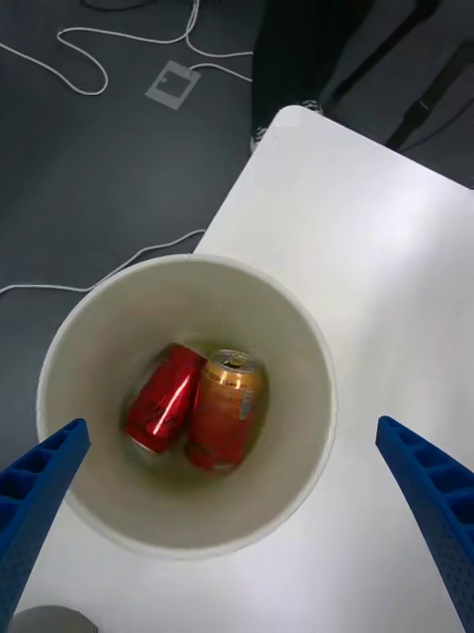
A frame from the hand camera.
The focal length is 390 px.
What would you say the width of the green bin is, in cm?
~20.3 cm.
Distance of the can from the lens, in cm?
~38.9 cm.
